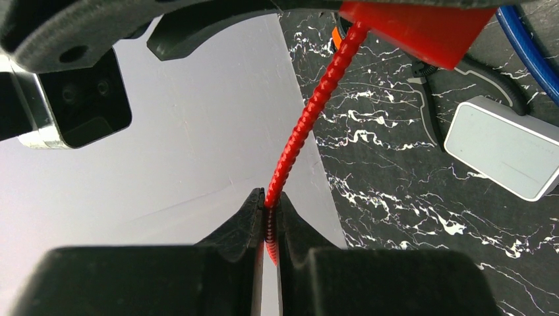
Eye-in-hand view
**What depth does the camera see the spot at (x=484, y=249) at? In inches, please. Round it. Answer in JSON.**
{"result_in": 14}

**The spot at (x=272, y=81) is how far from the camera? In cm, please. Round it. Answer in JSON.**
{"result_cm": 66}

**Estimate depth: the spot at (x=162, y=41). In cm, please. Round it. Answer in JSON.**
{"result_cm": 11}

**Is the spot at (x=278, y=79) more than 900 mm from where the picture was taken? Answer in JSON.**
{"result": false}

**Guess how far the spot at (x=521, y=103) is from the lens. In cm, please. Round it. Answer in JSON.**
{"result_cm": 26}

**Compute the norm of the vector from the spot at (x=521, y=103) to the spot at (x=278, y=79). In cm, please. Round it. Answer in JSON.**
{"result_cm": 48}

